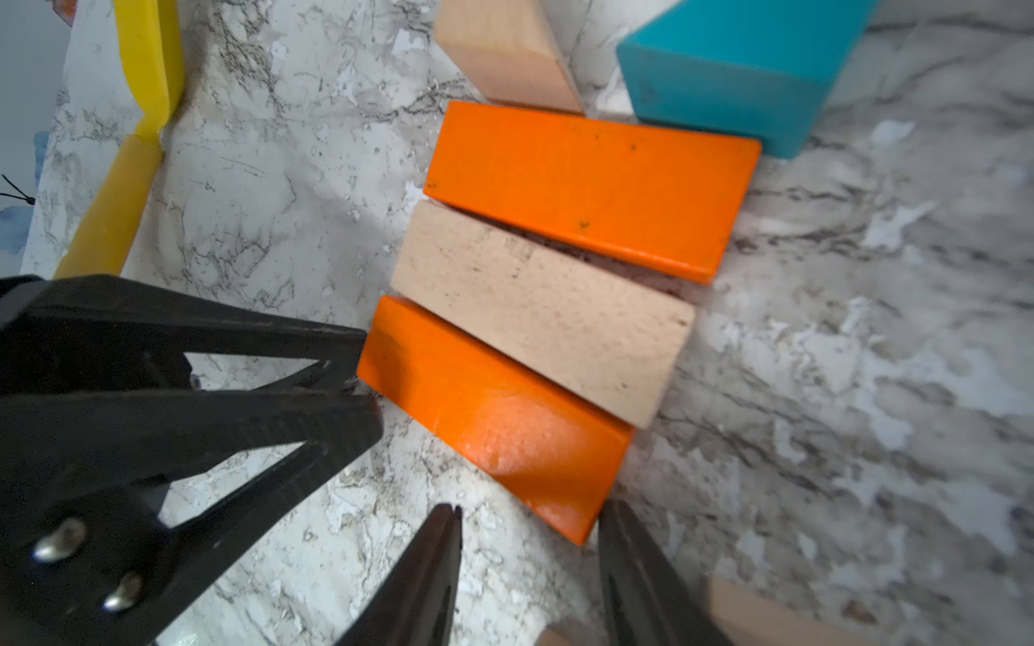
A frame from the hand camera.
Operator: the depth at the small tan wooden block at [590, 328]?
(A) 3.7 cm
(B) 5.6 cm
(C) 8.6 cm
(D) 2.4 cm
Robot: C
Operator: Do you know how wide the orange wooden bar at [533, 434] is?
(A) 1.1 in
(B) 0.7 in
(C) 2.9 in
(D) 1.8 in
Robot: A
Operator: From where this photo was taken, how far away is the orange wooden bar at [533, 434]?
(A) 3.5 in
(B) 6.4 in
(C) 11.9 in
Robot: A
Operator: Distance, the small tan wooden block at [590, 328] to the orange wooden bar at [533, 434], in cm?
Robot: 2.8 cm.
